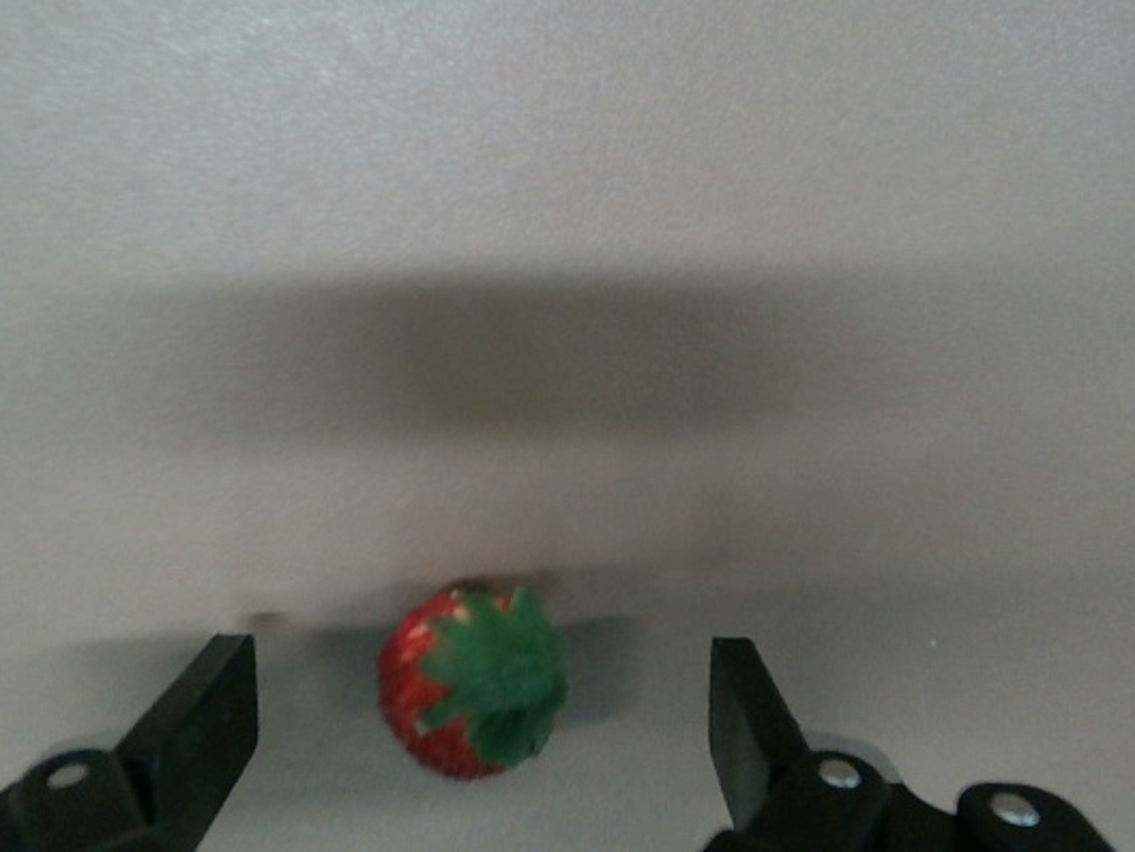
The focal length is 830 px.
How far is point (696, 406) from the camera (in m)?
0.15
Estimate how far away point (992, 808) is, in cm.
9.8
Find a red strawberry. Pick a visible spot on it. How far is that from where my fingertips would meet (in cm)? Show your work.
Where the fingertips would meet: at (484, 660), depth: about 16.4 cm
Red strawberry: at (470, 668), depth: about 14.4 cm
Forward = object depth - fingertip depth = 14.4 - 16.4 = -2.0 cm
Right of the fingertips: about -0.1 cm
Down from the fingertips: about -0.6 cm
Distance = sqrt(forward^2 + right^2 + down^2) = sqrt((-2.0)^2 + (-0.1)^2 + (-0.6)^2) = 2.1 cm
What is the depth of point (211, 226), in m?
0.14
